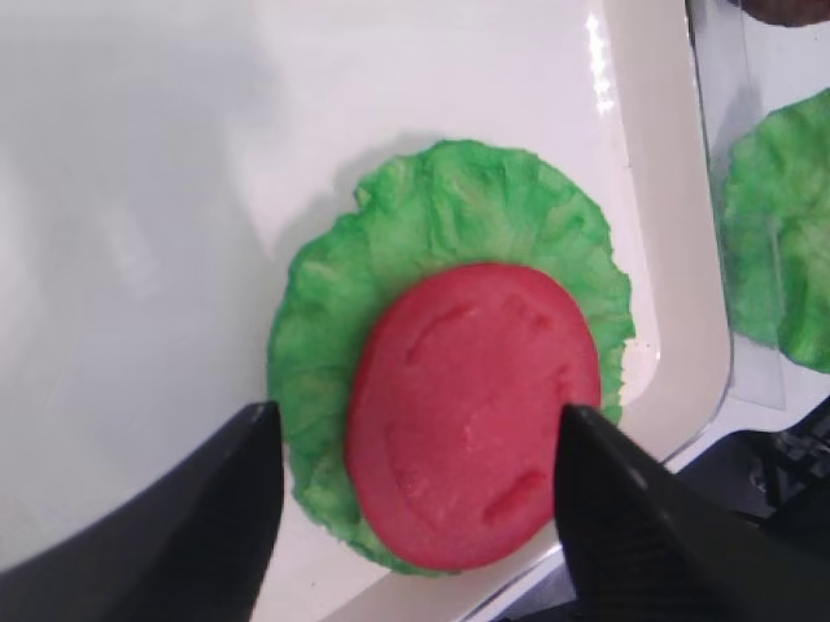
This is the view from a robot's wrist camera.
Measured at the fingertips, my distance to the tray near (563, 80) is 13.1 centimeters.
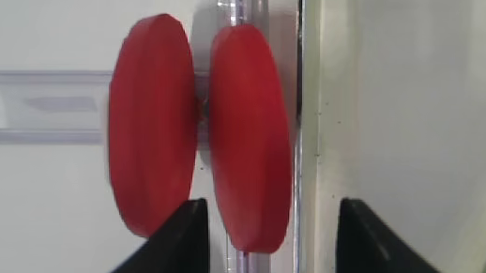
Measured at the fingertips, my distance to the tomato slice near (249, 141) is 2.8 centimeters.
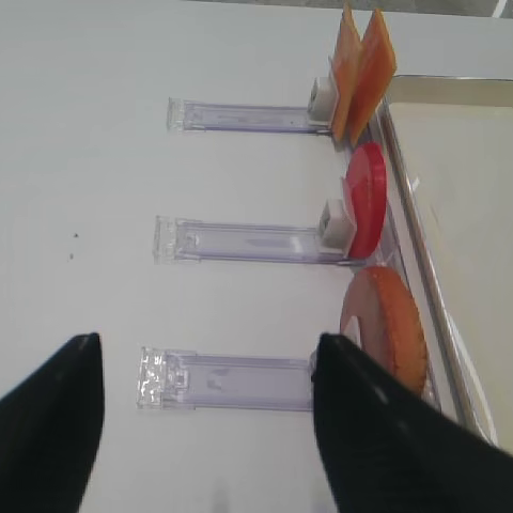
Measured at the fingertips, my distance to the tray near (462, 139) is 44.8 centimeters.
